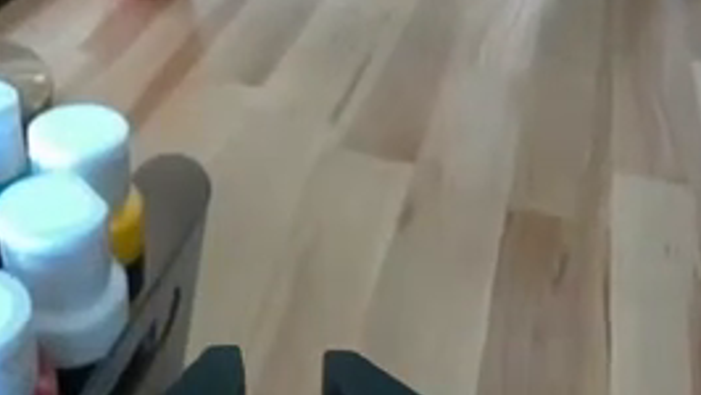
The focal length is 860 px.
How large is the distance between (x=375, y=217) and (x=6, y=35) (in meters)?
0.261

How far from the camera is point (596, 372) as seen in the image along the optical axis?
0.318 m

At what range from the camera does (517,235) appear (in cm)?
38.1

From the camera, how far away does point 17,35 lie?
488 mm

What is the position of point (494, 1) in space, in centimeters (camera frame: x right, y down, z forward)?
(9.1, -12.8, 59.2)

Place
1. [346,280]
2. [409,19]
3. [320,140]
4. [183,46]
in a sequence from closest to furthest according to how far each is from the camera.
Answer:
[346,280] → [320,140] → [183,46] → [409,19]

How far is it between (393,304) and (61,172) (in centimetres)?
16.4

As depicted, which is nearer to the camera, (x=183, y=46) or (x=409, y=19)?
(x=183, y=46)

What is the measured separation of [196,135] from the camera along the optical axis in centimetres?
41.8

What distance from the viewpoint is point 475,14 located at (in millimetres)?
573

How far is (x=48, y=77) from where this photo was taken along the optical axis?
0.415m

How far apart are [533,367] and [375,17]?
301 millimetres

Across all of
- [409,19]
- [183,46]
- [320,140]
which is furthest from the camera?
[409,19]

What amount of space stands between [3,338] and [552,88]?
0.395m

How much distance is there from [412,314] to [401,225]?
0.057 metres

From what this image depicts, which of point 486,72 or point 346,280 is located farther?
point 486,72

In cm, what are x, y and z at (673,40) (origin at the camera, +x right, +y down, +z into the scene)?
(19.3, -9.5, 56.7)

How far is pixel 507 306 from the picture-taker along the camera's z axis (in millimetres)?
341

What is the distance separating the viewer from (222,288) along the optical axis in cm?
32.8

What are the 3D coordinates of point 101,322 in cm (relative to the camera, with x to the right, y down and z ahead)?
(-5.6, 2.8, 18.6)

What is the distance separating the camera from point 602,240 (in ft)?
1.261

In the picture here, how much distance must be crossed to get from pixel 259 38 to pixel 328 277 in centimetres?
22.0

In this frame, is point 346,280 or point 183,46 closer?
point 346,280
